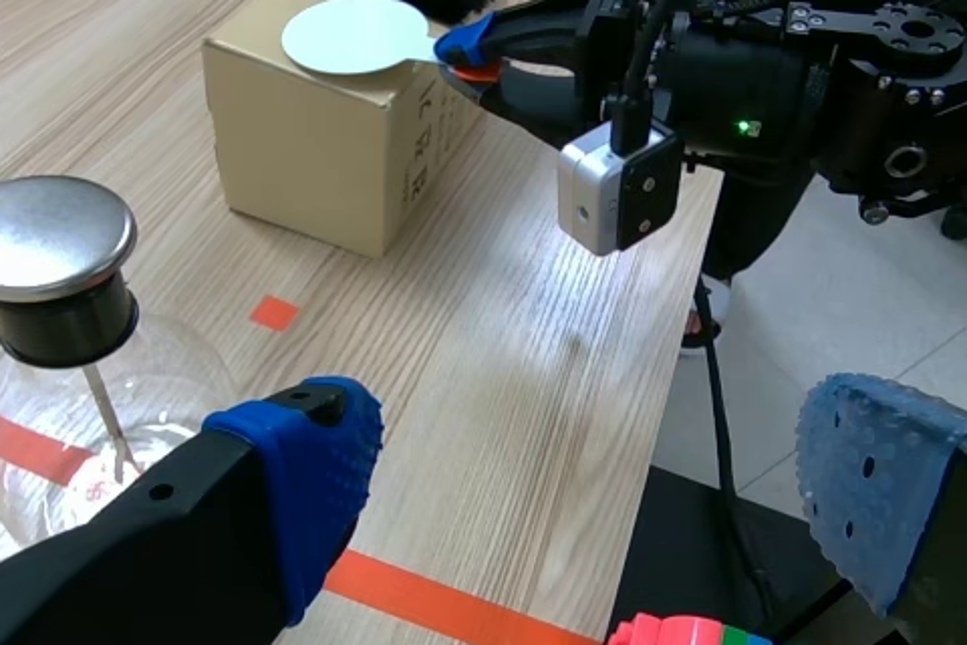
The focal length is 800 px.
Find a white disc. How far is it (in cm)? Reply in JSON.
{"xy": [347, 35], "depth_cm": 39.0}
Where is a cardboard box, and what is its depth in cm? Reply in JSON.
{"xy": [325, 156], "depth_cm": 39.7}
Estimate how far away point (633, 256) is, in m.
0.48
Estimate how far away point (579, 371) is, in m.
0.42
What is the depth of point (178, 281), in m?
0.41
